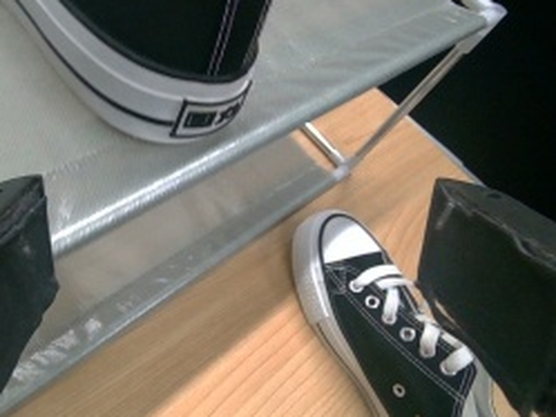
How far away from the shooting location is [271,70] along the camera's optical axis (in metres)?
0.23

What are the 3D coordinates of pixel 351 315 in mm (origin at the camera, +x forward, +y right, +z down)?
(365, 52, 79)

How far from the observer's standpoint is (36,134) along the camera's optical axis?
15.7cm

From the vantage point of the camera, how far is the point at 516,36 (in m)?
0.59

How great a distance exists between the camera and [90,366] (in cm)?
30.2

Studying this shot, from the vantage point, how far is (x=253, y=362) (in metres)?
0.35

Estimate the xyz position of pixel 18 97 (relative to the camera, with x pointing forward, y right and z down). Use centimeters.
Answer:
(16.2, -9.2, -4.0)

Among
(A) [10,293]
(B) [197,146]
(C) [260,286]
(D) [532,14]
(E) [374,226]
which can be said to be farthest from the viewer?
(D) [532,14]

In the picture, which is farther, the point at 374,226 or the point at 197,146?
the point at 374,226

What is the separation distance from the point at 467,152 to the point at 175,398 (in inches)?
20.51

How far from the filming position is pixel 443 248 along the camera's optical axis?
102 millimetres

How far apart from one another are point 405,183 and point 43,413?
407 mm

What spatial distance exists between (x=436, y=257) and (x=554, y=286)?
1.11 inches

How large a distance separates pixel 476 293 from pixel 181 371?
0.899 feet

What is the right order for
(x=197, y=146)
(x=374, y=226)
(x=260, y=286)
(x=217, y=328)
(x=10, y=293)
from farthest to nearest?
1. (x=374, y=226)
2. (x=260, y=286)
3. (x=217, y=328)
4. (x=197, y=146)
5. (x=10, y=293)

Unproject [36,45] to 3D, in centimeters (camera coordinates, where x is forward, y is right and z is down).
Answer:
(17.3, -9.2, -6.2)

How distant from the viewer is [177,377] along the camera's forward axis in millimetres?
325

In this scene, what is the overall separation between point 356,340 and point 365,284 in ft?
0.14

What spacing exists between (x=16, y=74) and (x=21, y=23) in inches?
0.95

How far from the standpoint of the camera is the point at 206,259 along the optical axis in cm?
37.7

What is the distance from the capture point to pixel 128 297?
1.094 feet

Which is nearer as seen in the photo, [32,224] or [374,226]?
[32,224]

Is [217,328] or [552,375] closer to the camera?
[552,375]
